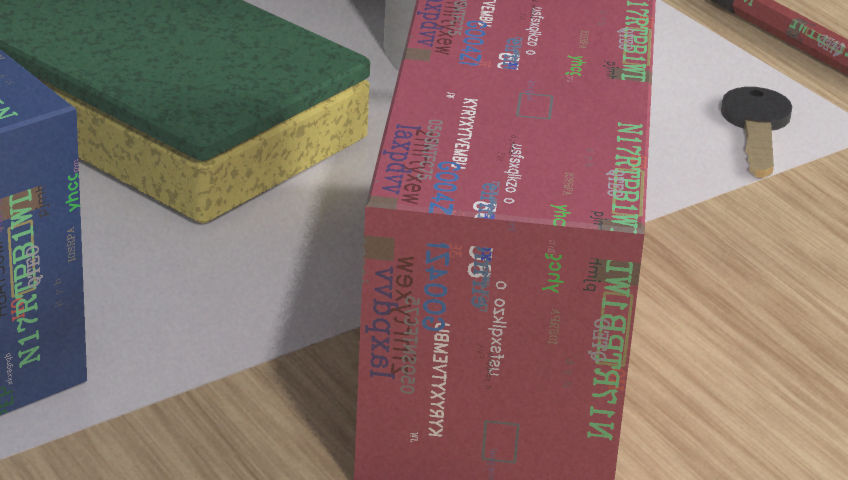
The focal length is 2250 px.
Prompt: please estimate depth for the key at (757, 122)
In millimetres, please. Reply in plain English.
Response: The distance between the camera and the key at (757, 122) comes out to 657 millimeters.

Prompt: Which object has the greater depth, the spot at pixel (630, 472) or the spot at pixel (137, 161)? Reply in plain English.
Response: Comparing the spot at pixel (630, 472) with the spot at pixel (137, 161), the object at greater depth is the spot at pixel (137, 161).

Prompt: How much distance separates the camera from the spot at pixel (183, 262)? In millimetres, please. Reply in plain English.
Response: The spot at pixel (183, 262) appears at a camera distance of 586 millimeters.

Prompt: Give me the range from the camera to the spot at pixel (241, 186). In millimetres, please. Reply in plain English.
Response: The image puts the spot at pixel (241, 186) at a depth of 605 millimeters.

